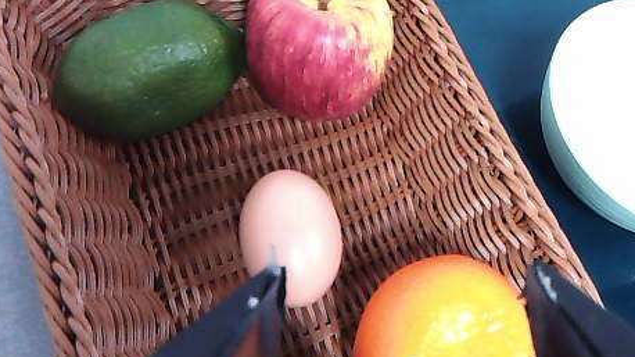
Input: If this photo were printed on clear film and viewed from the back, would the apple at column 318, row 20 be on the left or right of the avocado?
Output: Left.
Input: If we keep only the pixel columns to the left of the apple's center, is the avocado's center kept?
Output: Yes.
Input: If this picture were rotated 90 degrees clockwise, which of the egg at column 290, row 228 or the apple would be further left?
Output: The egg.
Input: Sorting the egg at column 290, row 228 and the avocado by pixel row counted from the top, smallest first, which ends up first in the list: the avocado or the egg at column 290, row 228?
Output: The avocado.
